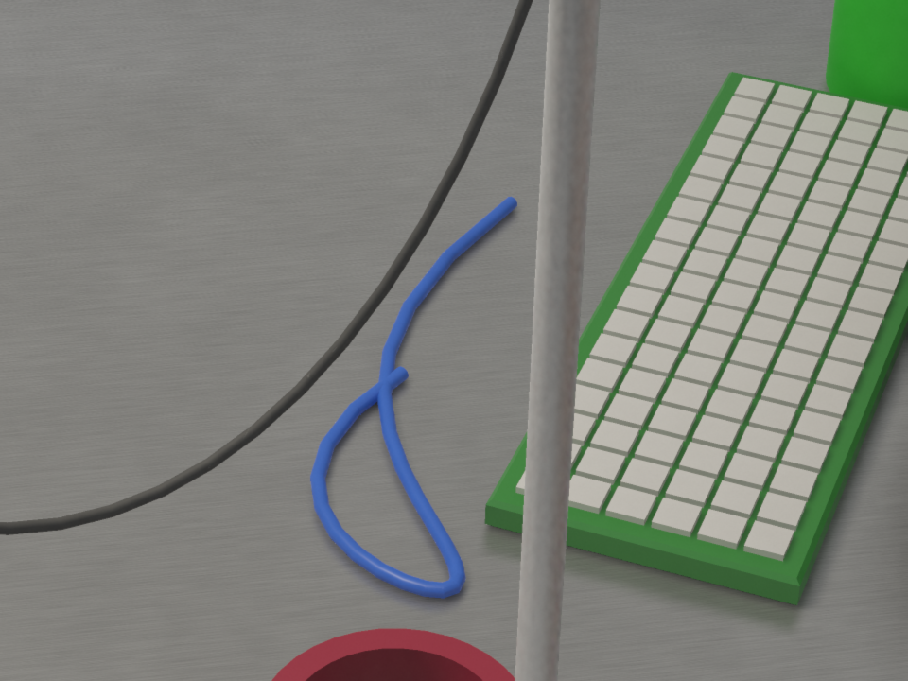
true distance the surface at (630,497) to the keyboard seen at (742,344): 0.12 meters
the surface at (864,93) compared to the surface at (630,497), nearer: The surface at (630,497)
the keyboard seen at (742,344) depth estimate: 1.17 meters
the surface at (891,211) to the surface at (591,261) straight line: 0.14 meters
